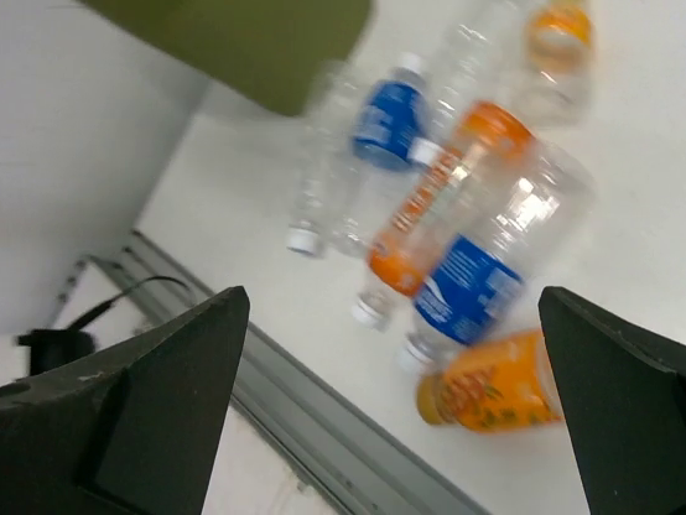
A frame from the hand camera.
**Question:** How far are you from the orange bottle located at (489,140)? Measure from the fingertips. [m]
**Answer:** 0.27

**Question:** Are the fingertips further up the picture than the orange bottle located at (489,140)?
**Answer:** no

